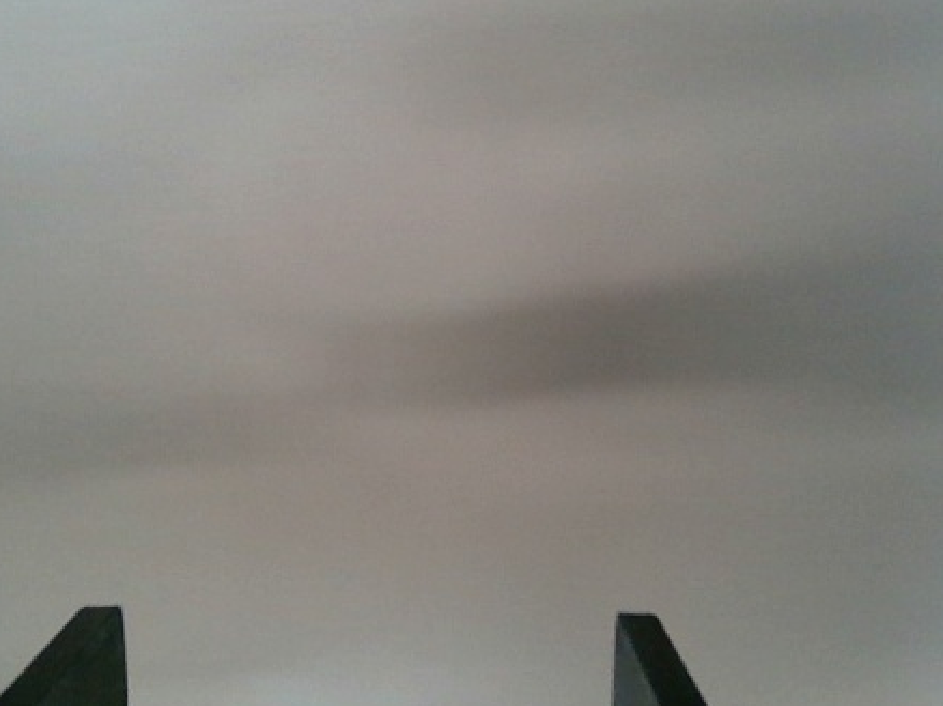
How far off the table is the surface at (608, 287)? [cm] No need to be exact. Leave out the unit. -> 0
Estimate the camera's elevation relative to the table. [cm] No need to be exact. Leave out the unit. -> 26
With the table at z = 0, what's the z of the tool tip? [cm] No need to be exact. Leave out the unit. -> 14
